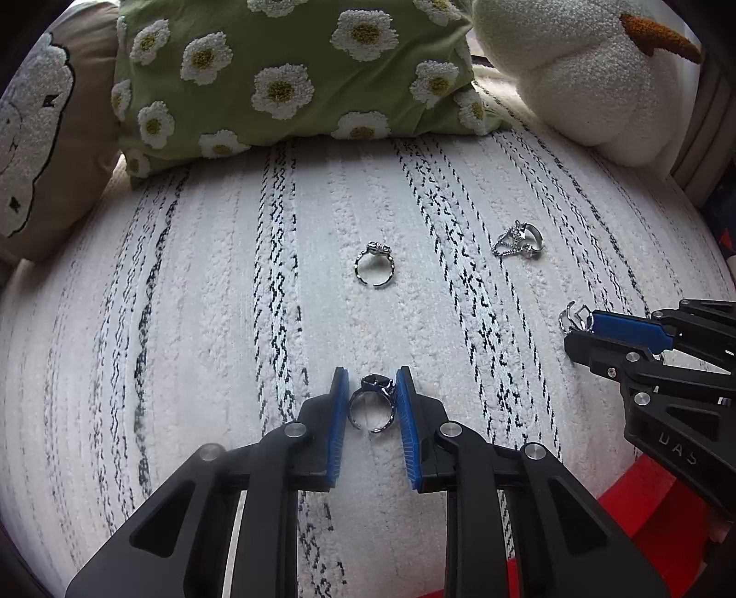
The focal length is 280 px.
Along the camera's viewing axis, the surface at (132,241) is 0.176 metres out.
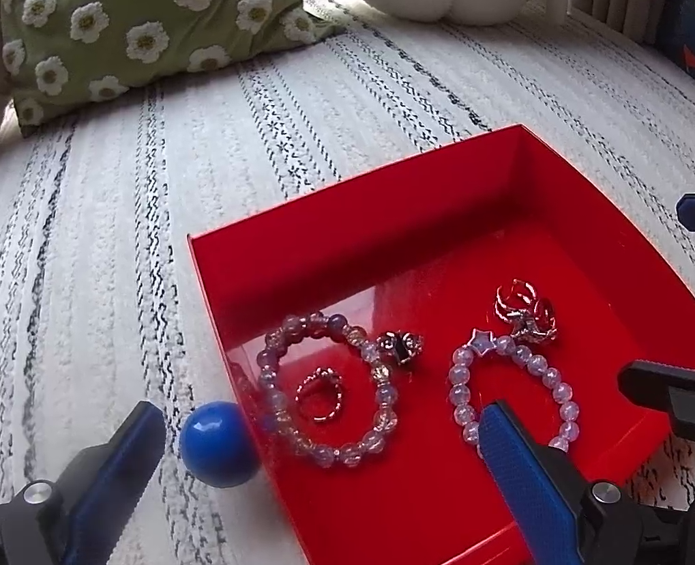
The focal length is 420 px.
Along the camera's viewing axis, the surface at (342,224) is 0.216 metres out.
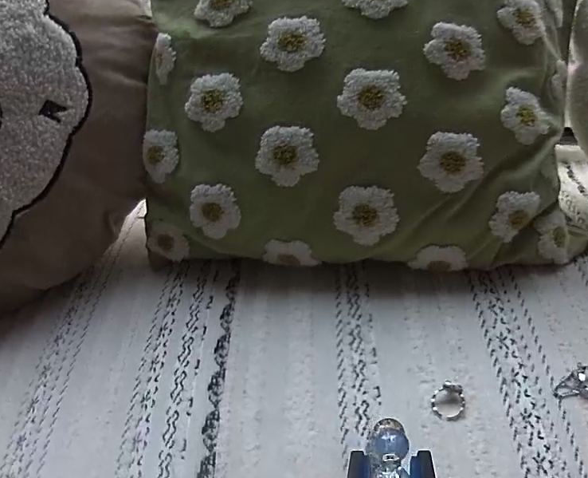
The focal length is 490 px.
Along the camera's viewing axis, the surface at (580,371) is 0.283 metres out.
